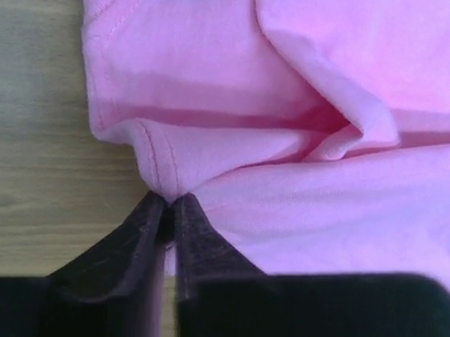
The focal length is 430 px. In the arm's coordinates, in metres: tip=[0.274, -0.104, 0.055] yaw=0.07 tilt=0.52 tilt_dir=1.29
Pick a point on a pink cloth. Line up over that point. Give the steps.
Pink cloth: pixel (311, 53)
Where the gripper would land: (167, 186)
Error right in the image ≈ 0.064 m
Error up in the image ≈ 0.041 m
Image right, in the arm's axes = (cos(yaw), sin(yaw)) = (cos(0.07), sin(0.07)) = (0.998, 0.070)
Image up, in the arm's axes = (-sin(yaw), cos(yaw)) = (-0.070, 0.998)
Move = error right * image right + error up * image up = 0.064 * (0.998, 0.070) + 0.041 * (-0.070, 0.998) = (0.061, 0.045) m
New position = tip + move = (0.274, -0.104) + (0.061, 0.045) = (0.335, -0.059) m
Length of the move = sqrt(0.061^2 + 0.045^2) = 0.076 m
Lined up to begin with (within 0.02 m)? 0.076 >= 0.02, so no
